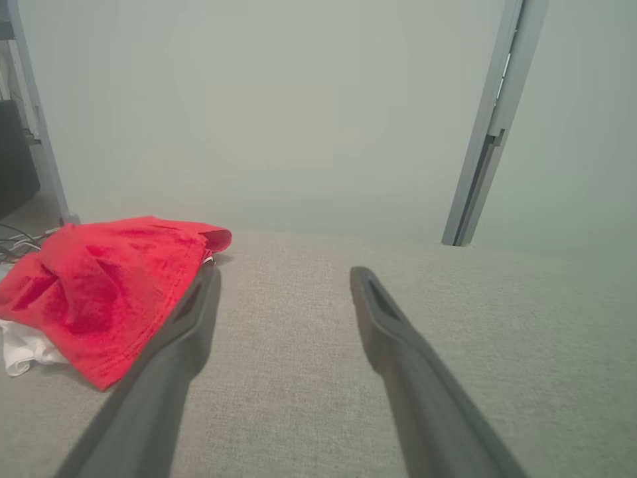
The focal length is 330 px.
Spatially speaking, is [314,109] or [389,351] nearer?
[389,351]

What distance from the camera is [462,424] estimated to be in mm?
58

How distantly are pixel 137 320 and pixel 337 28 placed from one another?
2.014 ft

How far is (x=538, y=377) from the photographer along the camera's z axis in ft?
0.87

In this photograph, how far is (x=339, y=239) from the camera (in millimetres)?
484

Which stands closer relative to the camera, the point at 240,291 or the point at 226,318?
the point at 226,318

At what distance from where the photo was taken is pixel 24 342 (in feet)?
0.80

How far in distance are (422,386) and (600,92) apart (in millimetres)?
838

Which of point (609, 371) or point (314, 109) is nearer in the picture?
point (609, 371)

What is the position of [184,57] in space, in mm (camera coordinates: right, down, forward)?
(-274, -371, 639)

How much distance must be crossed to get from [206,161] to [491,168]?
0.62m

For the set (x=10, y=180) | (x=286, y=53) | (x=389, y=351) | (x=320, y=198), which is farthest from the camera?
(x=10, y=180)

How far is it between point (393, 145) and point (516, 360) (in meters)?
0.52

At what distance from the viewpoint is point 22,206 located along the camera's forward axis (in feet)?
4.80

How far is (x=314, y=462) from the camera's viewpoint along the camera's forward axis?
19.8 cm

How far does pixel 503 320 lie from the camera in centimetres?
32.6

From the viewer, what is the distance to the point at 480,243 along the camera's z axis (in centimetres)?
79.6

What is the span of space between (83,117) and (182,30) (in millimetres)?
314

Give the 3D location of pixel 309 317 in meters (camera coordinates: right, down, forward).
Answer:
(-0.009, 0.073, 0.306)

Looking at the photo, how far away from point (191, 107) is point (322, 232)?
0.41 meters

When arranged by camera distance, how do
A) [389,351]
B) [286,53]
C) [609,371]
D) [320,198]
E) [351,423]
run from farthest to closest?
[320,198], [286,53], [609,371], [351,423], [389,351]

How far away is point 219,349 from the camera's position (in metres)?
0.26

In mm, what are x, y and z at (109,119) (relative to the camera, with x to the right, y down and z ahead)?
(-475, -271, 699)
